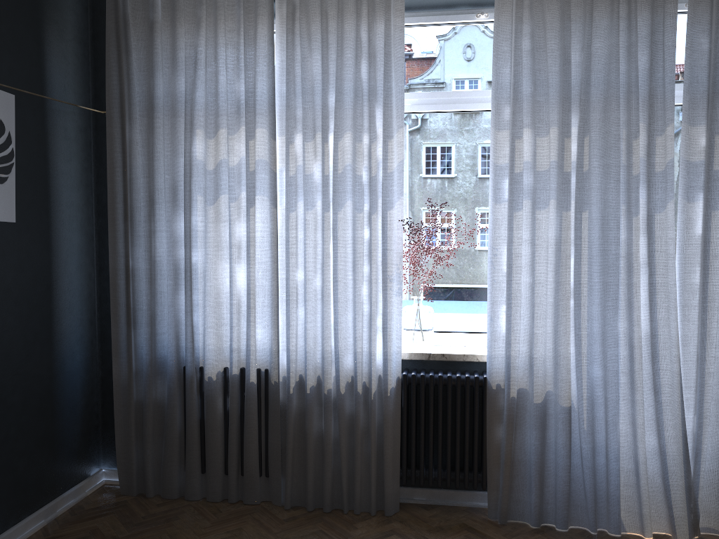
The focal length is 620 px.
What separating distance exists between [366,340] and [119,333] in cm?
138

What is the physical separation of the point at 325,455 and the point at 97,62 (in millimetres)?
2540

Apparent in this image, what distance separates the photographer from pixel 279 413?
10.8 feet

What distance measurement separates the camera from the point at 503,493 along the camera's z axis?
313cm

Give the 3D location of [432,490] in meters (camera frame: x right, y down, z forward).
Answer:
(0.40, 1.15, 3.40)

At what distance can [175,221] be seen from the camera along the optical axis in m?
3.36

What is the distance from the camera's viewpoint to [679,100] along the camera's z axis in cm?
327

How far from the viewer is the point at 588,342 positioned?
302 cm

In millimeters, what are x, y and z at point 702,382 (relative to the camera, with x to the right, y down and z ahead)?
(1631, 489, 2961)

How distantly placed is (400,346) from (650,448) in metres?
1.31

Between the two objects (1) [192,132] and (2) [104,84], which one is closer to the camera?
(1) [192,132]

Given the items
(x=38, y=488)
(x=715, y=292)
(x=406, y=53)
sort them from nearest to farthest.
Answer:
(x=715, y=292)
(x=38, y=488)
(x=406, y=53)

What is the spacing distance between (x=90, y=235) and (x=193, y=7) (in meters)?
1.39

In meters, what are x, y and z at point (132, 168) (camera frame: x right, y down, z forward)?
(-1.24, -0.61, 3.40)

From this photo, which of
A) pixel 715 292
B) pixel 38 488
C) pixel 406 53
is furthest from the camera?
pixel 406 53

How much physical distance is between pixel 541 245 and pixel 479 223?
20.7 inches

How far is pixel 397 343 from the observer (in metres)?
3.22

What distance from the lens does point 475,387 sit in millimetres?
3186

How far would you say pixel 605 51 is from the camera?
297 centimetres

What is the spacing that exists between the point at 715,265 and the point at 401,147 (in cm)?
159

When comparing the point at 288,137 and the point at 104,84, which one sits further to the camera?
the point at 104,84

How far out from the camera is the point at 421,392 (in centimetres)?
323

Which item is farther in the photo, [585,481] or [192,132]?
[192,132]
